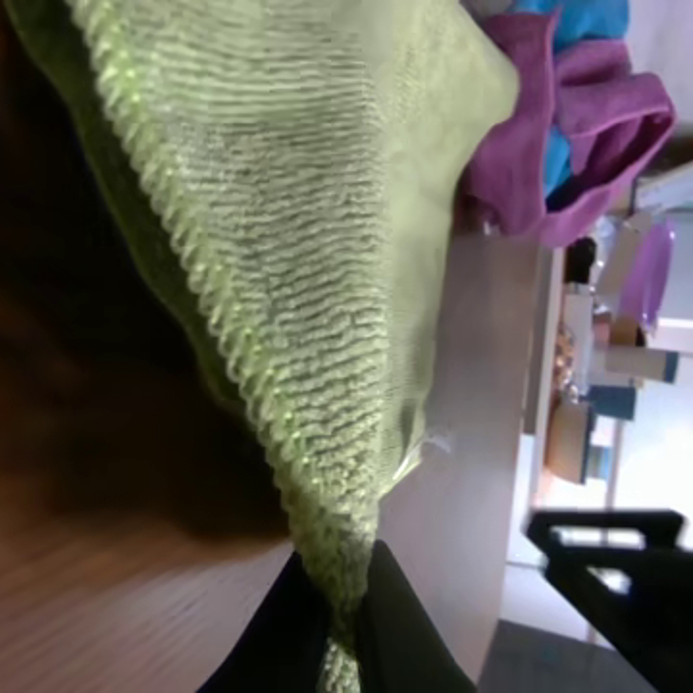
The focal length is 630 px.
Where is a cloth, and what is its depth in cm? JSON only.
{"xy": [607, 104], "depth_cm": 39.2}
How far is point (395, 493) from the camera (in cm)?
33.7
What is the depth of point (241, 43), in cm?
11.6
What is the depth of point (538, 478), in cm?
121.7
